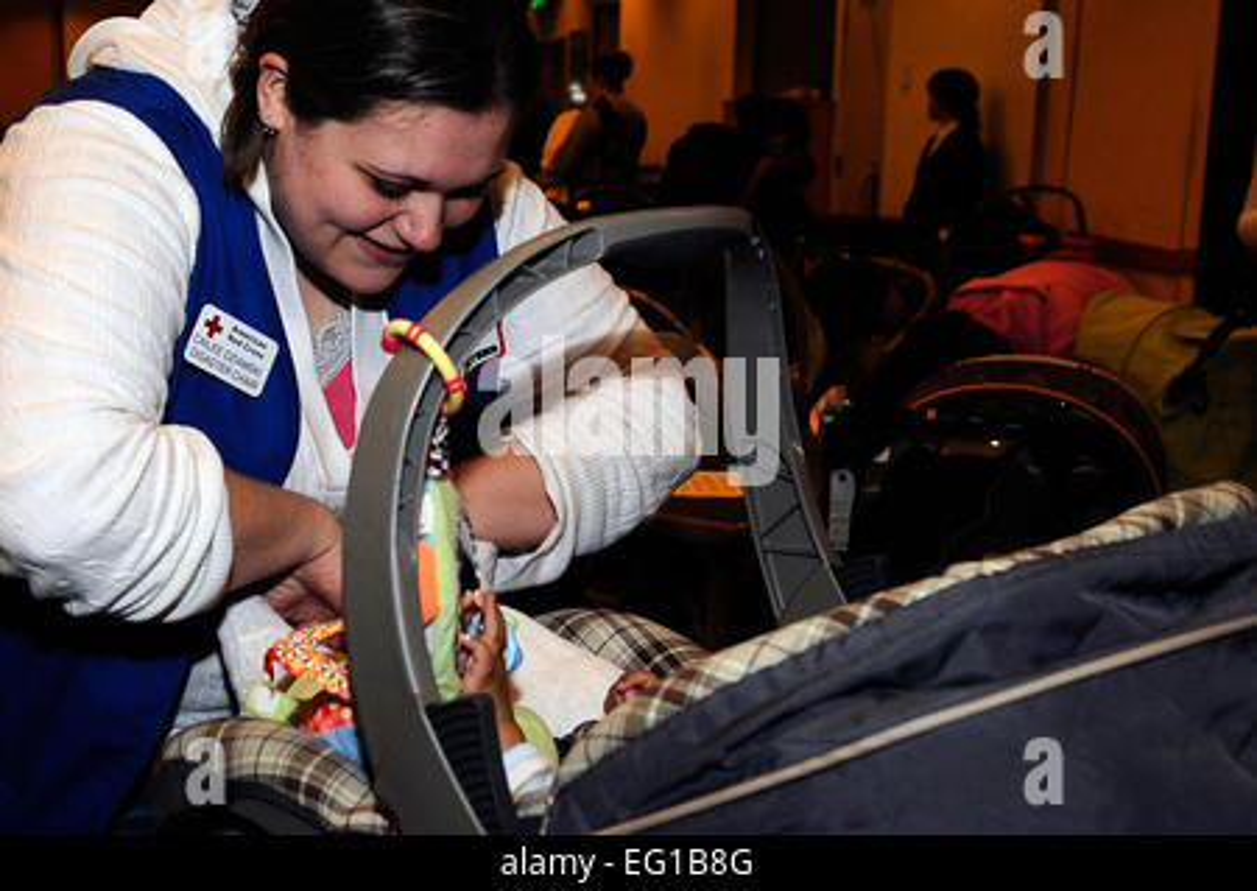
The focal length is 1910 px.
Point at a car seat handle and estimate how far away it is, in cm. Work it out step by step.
Position in the image: (406, 465)
Edge pixels: (356, 710), (758, 236)
Span in pixels = √((758 − 356)² + (710 − 236)²) = 622 px
Physical span ≈ 36.8 cm
Depth = focal length × physical span / span in pixels = 1910 × 36.8 / 622 = 113.0 cm
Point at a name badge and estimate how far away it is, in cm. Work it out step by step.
Position in the image: (230, 350)
Edge pixels: (196, 325), (269, 375)
Span in pixels = √((269 − 196)² + (375 − 325)²) = 88 px
Physical span ≈ 6.7 cm
Depth = focal length × physical span / span in pixels = 1910 × 6.7 / 88 = 145.4 cm
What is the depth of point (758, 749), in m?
1.10
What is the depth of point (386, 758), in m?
1.13
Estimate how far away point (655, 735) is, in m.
1.11
